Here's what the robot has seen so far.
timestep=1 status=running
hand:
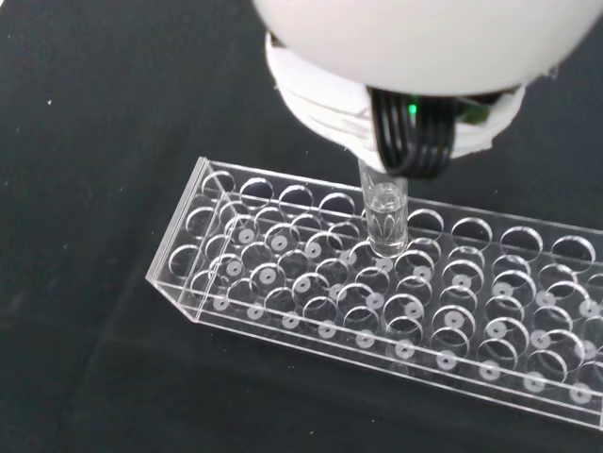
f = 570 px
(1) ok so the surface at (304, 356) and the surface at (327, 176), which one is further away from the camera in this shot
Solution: the surface at (327, 176)
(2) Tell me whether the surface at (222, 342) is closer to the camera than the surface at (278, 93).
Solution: yes
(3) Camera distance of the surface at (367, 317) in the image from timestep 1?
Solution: 0.349 m
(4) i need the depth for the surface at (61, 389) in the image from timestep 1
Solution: 0.358 m
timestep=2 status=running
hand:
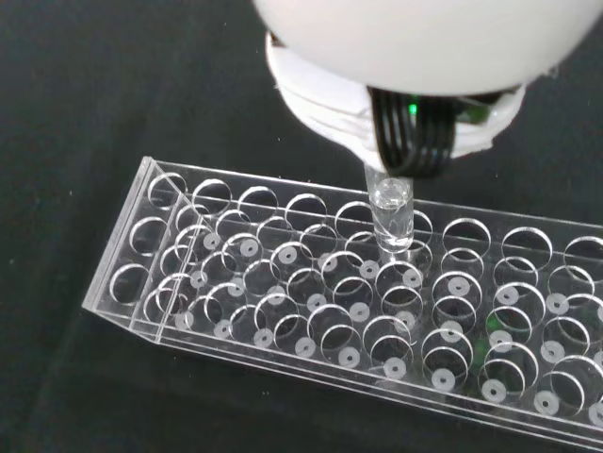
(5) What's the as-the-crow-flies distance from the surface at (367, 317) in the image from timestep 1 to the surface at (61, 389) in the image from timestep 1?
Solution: 0.193 m
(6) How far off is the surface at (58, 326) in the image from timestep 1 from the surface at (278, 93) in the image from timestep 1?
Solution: 0.227 m
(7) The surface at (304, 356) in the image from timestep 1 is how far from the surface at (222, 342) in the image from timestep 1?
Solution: 0.053 m
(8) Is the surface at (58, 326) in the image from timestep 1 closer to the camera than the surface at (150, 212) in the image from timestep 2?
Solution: no
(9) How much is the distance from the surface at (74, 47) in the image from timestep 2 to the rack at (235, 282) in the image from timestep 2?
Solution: 0.231 m
